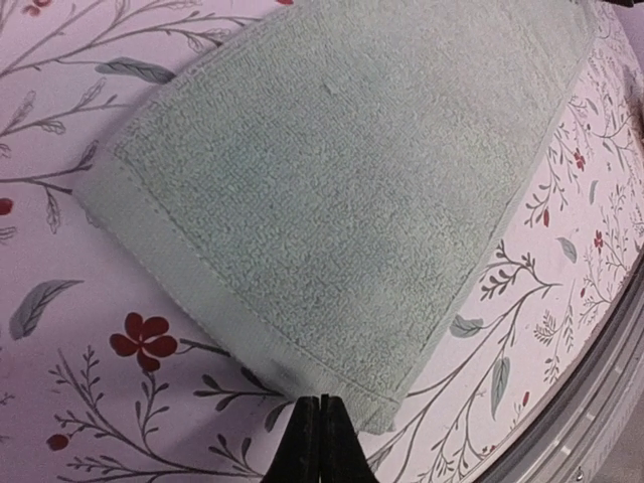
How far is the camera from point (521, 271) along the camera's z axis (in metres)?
0.16

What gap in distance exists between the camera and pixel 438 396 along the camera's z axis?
0.427ft

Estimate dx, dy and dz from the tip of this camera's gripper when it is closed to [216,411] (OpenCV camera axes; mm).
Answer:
(-33, 4, 4)

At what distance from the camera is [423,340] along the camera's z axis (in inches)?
5.02

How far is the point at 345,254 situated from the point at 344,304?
0.056 ft

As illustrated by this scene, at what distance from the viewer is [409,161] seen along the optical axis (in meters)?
0.13

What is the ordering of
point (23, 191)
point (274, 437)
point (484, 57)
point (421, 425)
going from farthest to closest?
1. point (484, 57)
2. point (421, 425)
3. point (274, 437)
4. point (23, 191)

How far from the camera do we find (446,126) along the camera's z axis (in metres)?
0.14

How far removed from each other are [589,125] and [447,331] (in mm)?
228

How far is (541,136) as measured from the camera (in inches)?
6.84

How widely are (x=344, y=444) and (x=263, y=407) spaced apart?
4.5 cm

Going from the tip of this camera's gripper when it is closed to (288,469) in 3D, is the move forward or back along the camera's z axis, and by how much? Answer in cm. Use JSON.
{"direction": "back", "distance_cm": 3.5}

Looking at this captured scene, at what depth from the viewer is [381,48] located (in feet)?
0.43

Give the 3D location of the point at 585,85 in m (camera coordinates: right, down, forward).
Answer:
(0.237, -0.135, 0.221)

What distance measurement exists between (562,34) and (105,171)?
1.125 feet

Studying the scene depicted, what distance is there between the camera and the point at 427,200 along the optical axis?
0.432 feet

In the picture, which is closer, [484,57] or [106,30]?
[106,30]

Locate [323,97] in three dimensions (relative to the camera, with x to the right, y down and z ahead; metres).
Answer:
(0.002, -0.051, 0.118)

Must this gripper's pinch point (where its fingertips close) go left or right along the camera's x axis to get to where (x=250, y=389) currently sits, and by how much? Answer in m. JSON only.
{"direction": "left", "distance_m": 0.023}

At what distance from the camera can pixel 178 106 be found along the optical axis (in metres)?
0.10

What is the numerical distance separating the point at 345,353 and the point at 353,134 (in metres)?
0.08

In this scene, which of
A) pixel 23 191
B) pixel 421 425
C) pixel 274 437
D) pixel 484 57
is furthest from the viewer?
pixel 484 57

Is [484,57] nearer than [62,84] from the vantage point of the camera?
No

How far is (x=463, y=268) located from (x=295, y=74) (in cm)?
10.3

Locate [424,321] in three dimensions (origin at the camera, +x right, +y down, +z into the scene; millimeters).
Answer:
(41, 33, 128)

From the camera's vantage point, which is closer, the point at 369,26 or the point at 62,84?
the point at 62,84

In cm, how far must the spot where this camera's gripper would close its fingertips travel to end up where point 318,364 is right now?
1.9
